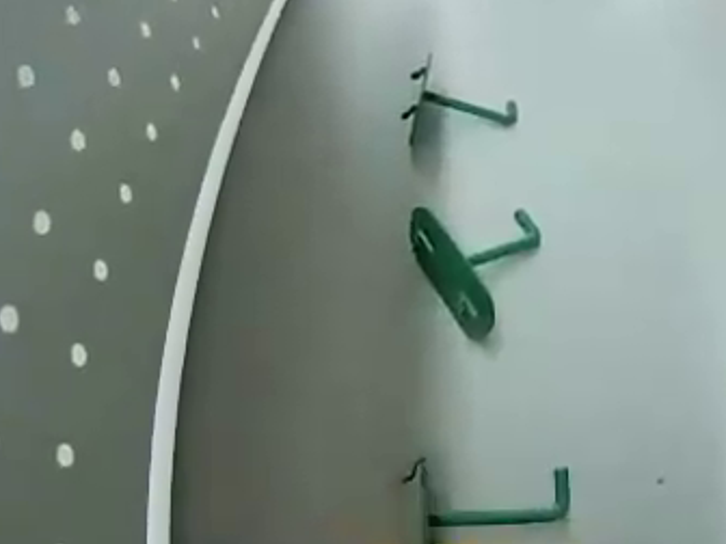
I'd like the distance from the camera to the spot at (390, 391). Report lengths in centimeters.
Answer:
13.5 centimeters
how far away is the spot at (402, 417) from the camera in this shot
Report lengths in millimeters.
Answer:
130 millimeters
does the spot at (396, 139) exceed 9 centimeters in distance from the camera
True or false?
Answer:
true
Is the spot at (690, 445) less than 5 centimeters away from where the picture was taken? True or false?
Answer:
false
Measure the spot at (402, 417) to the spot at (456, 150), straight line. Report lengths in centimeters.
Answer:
10.5 centimeters
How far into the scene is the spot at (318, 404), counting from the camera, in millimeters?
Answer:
136 millimeters
